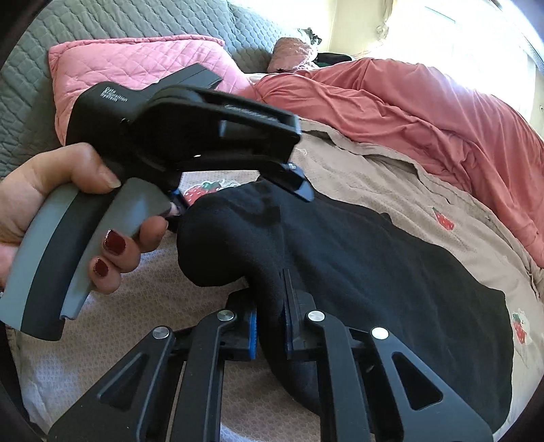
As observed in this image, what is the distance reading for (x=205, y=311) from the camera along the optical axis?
139mm

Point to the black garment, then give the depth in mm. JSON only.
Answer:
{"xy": [374, 272], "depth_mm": 167}

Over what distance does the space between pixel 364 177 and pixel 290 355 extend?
34.6 cm

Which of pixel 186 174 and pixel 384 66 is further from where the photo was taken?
pixel 384 66

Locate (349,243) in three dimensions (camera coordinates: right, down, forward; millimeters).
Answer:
(75, 18, 186)

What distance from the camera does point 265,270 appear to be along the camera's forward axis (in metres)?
0.092

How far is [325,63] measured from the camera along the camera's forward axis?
52.31 inches

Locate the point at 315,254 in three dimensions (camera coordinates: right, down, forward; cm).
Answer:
(3.6, 2.4, 16.5)

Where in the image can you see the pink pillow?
(129,61)

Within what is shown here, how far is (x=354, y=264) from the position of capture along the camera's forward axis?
16.8cm

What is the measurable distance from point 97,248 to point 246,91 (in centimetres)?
69.5

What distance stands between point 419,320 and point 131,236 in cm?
22.0

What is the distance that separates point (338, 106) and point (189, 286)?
1.714 feet

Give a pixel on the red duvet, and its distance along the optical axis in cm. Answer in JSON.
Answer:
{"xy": [425, 112], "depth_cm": 38.3}

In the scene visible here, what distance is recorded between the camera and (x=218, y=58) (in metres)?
0.531

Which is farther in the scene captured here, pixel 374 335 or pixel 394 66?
pixel 394 66

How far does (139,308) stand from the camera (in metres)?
0.126

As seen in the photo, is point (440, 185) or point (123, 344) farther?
point (440, 185)

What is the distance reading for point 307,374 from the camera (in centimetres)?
9.9

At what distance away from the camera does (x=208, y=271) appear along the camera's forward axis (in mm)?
104
